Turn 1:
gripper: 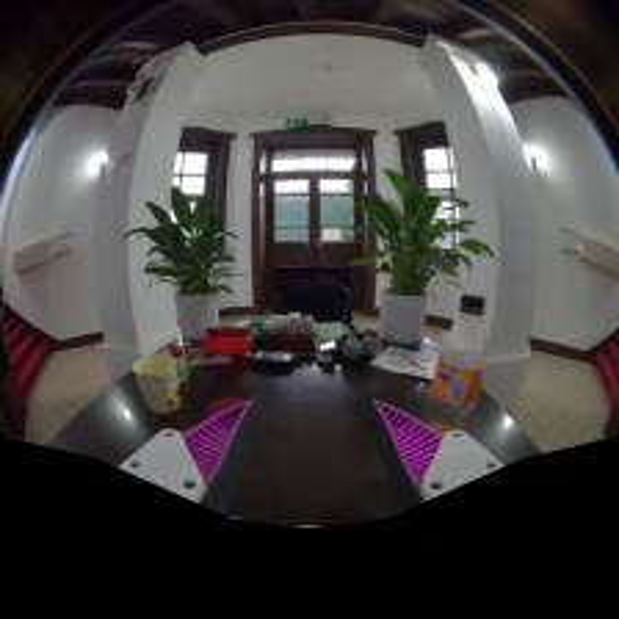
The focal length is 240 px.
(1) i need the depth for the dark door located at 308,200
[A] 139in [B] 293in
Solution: A
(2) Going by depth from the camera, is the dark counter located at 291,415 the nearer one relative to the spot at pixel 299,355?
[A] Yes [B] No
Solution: A
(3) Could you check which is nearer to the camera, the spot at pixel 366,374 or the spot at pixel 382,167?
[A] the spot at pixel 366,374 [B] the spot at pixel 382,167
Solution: A
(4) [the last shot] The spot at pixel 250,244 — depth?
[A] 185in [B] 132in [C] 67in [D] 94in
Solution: B
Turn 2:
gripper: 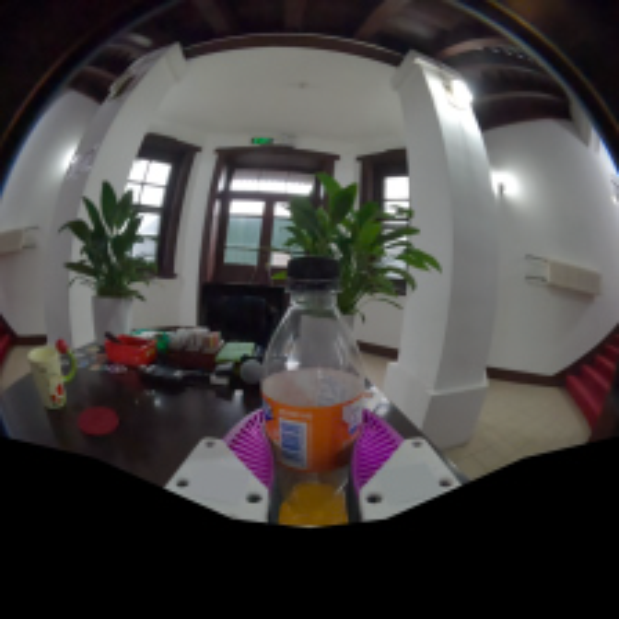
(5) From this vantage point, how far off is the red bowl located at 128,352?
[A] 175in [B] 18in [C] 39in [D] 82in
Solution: B
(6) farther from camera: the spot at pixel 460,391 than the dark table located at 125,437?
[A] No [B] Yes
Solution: B
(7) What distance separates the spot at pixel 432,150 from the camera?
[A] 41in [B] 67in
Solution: A
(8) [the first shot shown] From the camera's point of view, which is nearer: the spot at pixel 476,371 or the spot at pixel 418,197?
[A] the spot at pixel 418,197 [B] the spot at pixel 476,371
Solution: B
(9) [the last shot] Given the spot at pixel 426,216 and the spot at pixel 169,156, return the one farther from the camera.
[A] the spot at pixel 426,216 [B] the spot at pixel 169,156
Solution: B
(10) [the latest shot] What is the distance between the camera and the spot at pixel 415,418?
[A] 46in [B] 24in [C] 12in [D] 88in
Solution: A
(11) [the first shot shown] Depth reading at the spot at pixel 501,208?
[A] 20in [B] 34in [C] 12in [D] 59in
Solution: B
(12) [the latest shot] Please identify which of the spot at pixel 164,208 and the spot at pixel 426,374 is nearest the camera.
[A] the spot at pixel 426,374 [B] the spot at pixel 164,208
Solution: A
